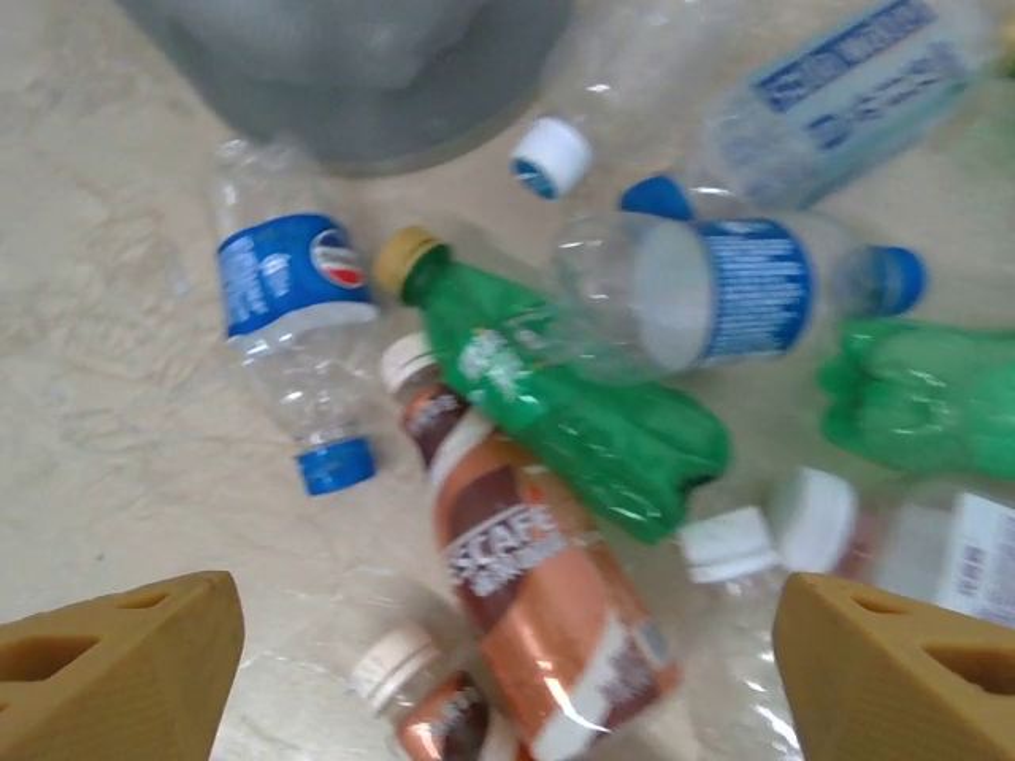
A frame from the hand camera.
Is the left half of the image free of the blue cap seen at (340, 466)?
no
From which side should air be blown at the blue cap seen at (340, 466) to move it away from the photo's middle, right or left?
right
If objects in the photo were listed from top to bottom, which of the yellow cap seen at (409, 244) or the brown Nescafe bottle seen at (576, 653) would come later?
the brown Nescafe bottle
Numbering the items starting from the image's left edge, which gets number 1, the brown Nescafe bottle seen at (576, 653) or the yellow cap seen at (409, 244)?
the yellow cap
